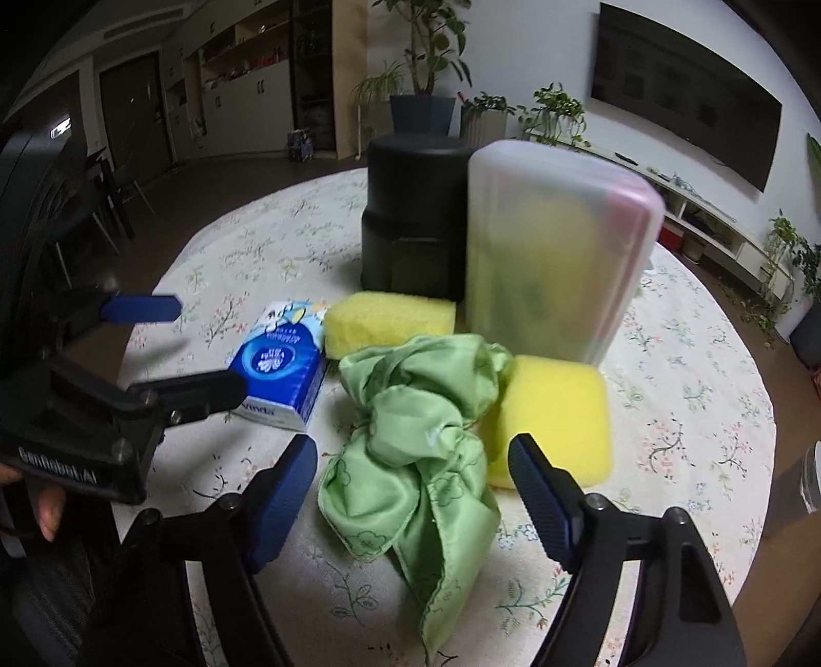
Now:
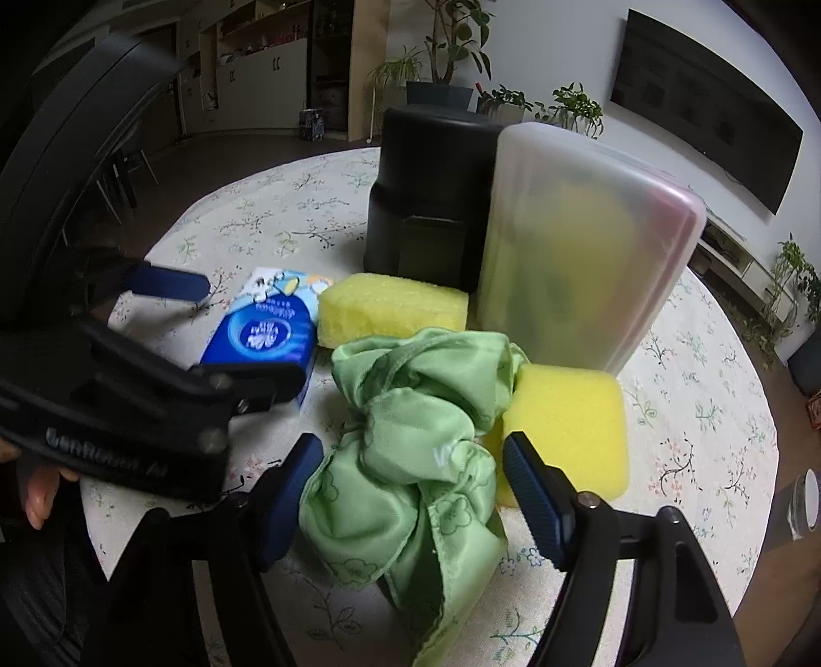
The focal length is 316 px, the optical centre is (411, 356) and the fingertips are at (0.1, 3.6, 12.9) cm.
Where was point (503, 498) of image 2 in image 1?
[499, 482]
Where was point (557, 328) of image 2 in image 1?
[537, 327]
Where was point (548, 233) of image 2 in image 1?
[518, 243]
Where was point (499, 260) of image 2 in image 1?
[479, 271]
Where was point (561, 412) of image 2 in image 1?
[545, 401]
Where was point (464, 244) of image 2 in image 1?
[448, 259]
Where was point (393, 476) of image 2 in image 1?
[394, 458]
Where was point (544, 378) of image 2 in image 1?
[529, 373]
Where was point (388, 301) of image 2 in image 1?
[384, 315]
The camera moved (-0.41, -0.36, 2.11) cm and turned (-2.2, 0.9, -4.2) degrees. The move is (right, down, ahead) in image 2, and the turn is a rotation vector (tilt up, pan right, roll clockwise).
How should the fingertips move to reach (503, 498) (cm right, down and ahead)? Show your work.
In image 1: (499, 482)
Lens distortion: too large to triangulate
Depth by eye ≈ 11.7 cm
Right of the camera ≈ 3.8 cm
Down from the camera ≈ 5.9 cm
From the fingertips = (right, down, depth) − fingertips = (3.8, 5.9, 11.7) − (0.1, 3.6, 12.9) = (3.7, 2.3, -1.2) cm
Between the fingers? no
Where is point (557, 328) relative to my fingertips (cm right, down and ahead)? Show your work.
In image 1: (537, 327)
Lens distortion: too large to triangulate
Depth by eye ≈ 14.5 cm
Right of the camera ≈ 7.3 cm
Down from the camera ≈ -1.4 cm
From the fingertips = (right, down, depth) − fingertips = (7.3, -1.4, 14.5) − (0.1, 3.6, 12.9) = (7.2, -5.0, 1.6) cm
Between the fingers? no
